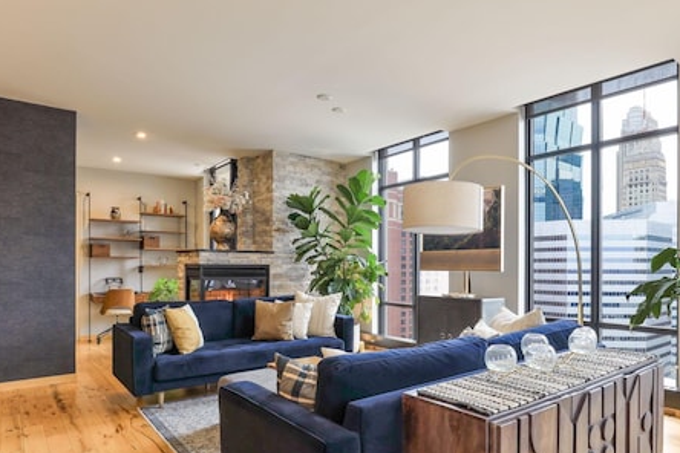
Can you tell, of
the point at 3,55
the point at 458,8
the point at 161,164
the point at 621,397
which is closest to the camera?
the point at 621,397

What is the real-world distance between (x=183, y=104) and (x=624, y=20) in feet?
13.0

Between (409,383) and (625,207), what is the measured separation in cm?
336

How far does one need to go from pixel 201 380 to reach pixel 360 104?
3036 mm

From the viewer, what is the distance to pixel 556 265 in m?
4.70

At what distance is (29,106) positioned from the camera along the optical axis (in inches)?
194

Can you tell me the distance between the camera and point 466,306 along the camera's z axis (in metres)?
4.74

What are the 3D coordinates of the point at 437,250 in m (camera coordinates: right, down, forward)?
(1.18, 0.30, 5.48)

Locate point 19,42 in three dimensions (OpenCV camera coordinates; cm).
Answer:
(-230, -131, 366)

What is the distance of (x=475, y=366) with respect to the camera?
211cm

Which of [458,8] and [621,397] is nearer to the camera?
[621,397]

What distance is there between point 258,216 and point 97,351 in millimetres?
2836

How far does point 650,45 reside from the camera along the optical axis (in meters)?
3.37

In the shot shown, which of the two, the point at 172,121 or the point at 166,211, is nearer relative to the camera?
the point at 172,121

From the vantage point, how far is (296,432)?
1.63 m

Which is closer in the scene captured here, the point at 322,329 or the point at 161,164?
the point at 322,329

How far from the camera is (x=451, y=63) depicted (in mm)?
3821

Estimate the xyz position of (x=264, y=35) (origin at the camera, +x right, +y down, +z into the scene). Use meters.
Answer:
(-0.52, -1.35, 3.48)

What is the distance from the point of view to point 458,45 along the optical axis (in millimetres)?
3500

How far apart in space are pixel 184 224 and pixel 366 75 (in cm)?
576

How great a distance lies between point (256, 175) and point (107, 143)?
1.95 meters

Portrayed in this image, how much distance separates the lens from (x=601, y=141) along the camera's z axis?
432 cm

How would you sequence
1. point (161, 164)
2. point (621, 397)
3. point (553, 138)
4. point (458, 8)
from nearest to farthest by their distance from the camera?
point (621, 397), point (458, 8), point (553, 138), point (161, 164)
